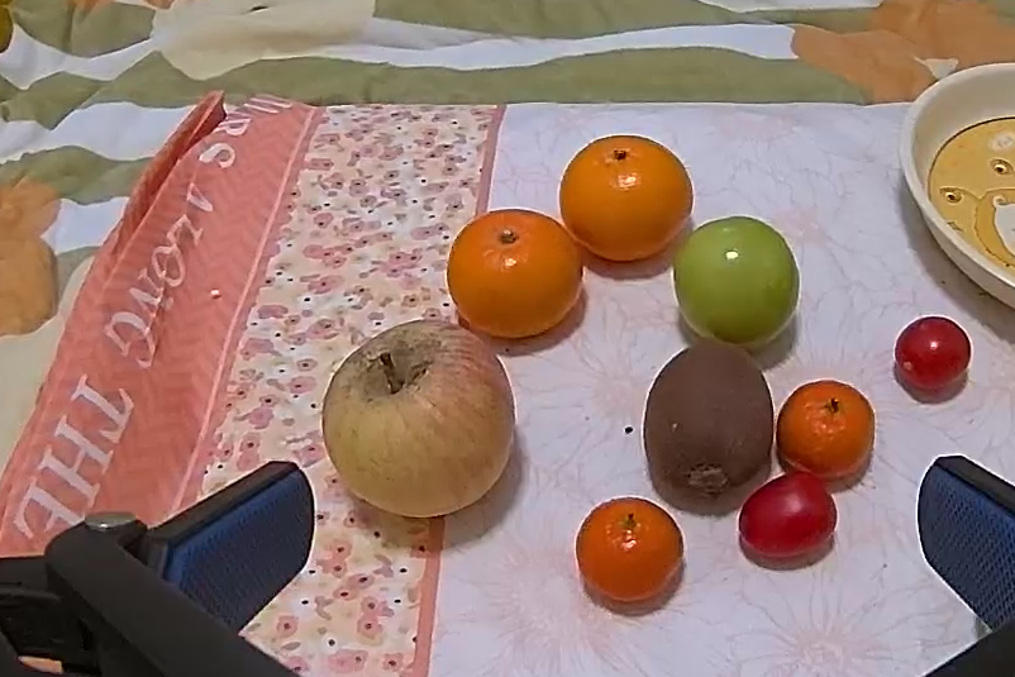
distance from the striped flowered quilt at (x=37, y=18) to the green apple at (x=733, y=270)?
37.3 inches
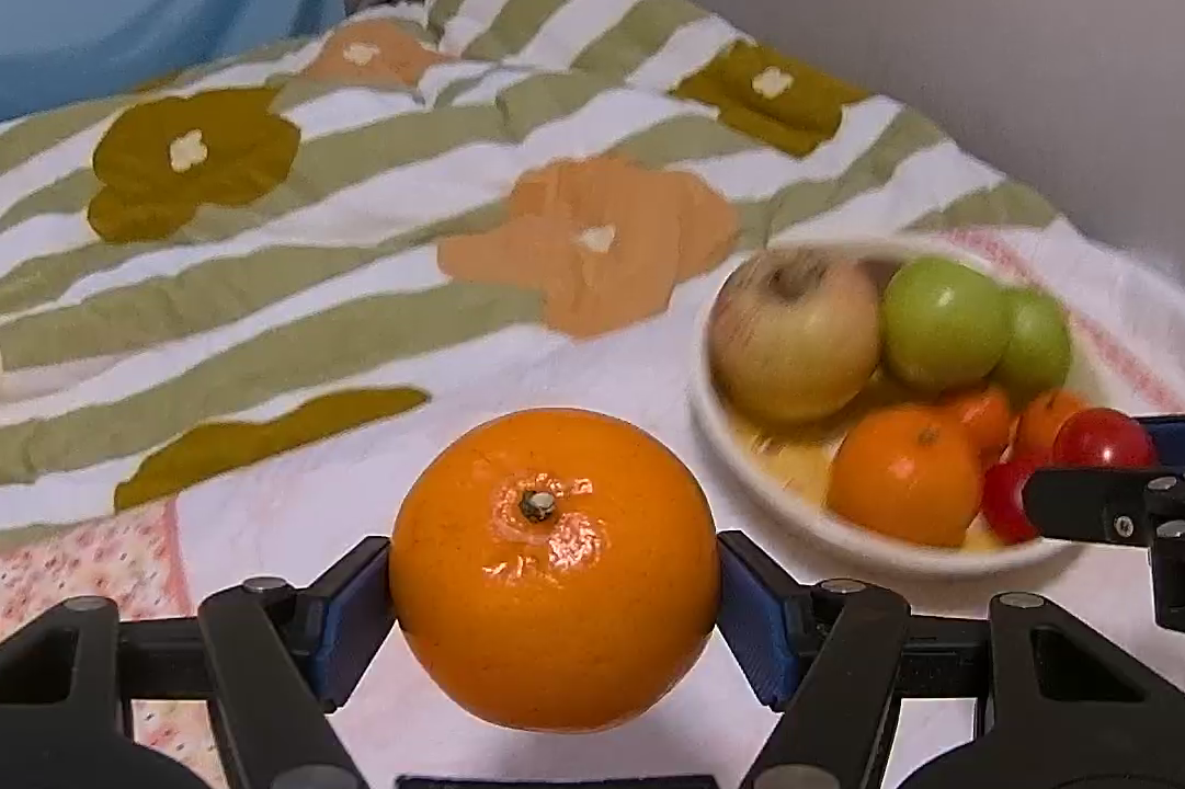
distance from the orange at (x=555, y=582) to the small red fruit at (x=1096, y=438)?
5.7 inches
